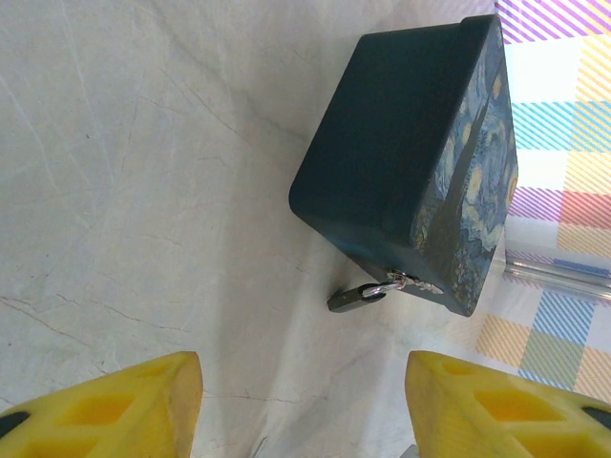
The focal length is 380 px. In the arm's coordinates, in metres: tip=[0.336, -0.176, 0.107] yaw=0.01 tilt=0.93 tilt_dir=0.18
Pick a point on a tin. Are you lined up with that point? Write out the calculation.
Tin: at (401, 143)
Where the gripper would land if it went straight down: (120, 280)
Gap right in the image ≈ 0.113 m
Gap up in the image ≈ 0.046 m
Image right, in the arm's axes = (cos(yaw), sin(yaw)) = (cos(0.01), sin(0.01)) = (1.000, 0.010)
Image up, in the arm's axes = (-sin(yaw), cos(yaw)) = (-0.010, 1.000)
Move = gap right · image right + gap up · image up = 0.113 · (1.000, 0.010) + 0.046 · (-0.010, 1.000) = (0.113, 0.047) m
Goal = tip + move = (0.336, -0.176) + (0.113, 0.047) = (0.449, -0.129) m
Distance to move = √(0.113² + 0.047²) = 0.122 m
Lined up (within 0.02 m)? 0.122 ≥ 0.02, so no
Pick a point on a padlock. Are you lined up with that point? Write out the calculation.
Padlock: at (355, 299)
Where the gripper would land if it went straight down: (120, 280)
Gap right in the image ≈ 0.133 m
Gap up in the image ≈ -0.056 m
Image right, in the arm's axes = (cos(yaw), sin(yaw)) = (cos(0.01), sin(0.01)) = (1.000, 0.010)
Image up, in the arm's axes = (-sin(yaw), cos(yaw)) = (-0.010, 1.000)
Move = gap right · image right + gap up · image up = 0.133 · (1.000, 0.010) + (-0.056) · (-0.010, 1.000) = (0.134, -0.055) m
Goal = tip + move = (0.336, -0.176) + (0.134, -0.055) = (0.470, -0.231) m
Distance to move = √(0.134² + (-0.055)²) = 0.145 m
Lined up (within 0.02 m)? 0.145 ≥ 0.02, so no
